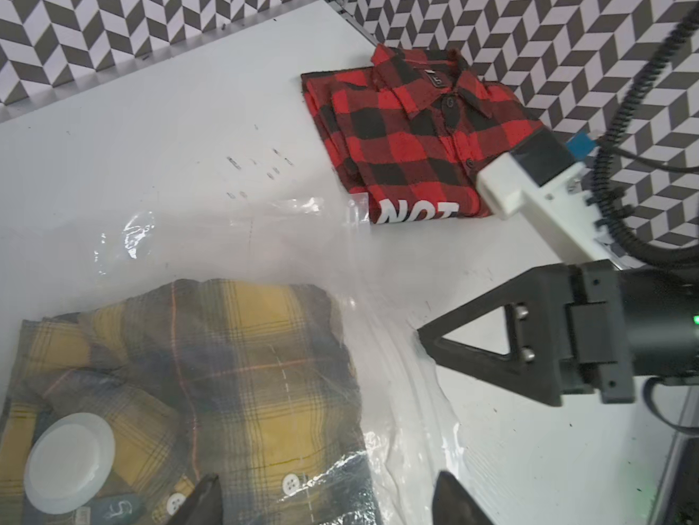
lateral gap from the fingertips to the yellow plaid shirt @ (212, 367):
Left by 57 mm.
remaining TCP advance to the yellow plaid shirt @ (212, 367):
122 mm.
the vacuum bag @ (399, 394) L/R of the gripper:
Right.
